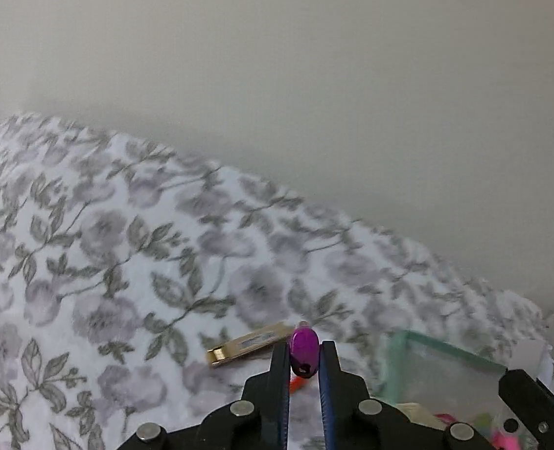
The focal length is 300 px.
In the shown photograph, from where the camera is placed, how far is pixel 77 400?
7.54 inches

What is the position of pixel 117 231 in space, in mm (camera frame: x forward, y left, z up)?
(328, 193, -1)

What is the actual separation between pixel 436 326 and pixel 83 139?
0.63 meters

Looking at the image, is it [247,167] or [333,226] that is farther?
[247,167]

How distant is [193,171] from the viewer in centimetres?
42.8

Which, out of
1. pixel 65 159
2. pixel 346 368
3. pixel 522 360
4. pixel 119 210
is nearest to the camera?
pixel 522 360

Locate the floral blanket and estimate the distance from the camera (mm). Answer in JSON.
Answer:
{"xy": [57, 290], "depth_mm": 257}

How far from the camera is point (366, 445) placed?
0.06m

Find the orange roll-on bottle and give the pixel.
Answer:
[298, 384]

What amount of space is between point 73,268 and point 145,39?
13.96 inches

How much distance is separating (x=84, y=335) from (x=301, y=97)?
38.4 centimetres

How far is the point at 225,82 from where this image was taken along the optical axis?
402 mm

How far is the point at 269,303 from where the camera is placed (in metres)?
0.31

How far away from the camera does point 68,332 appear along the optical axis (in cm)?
23.2

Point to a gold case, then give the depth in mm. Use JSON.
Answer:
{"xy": [248, 349], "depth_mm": 252}

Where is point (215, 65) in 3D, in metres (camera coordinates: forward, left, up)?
(0.388, 0.091, 0.234)

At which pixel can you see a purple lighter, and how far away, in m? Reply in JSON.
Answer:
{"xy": [304, 351], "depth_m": 0.112}

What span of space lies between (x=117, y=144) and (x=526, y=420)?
57.3 centimetres

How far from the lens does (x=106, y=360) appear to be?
0.23m

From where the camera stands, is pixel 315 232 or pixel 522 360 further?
pixel 315 232

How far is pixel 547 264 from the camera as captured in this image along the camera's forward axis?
39.4 centimetres
